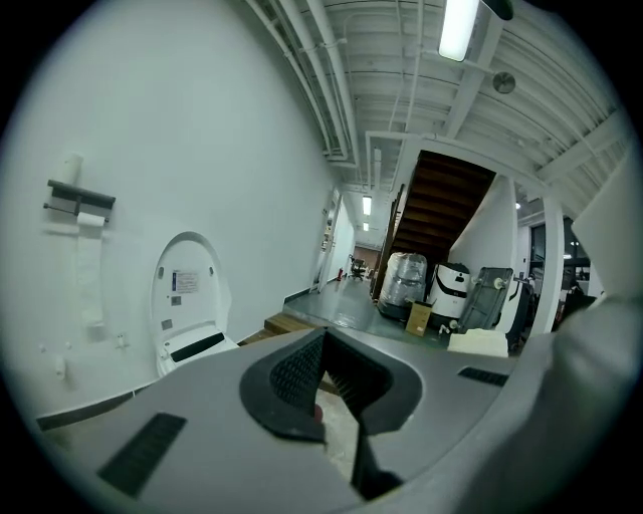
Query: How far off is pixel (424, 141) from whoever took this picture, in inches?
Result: 54.1 in or so.
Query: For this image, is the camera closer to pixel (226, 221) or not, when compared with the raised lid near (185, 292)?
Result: No.
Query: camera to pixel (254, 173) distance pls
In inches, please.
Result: Roughly 38.7 in.
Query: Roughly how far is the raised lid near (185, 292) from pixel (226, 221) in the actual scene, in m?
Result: Just about 0.514 m.
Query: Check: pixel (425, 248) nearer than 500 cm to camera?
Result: Yes.
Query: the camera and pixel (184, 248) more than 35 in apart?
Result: No.
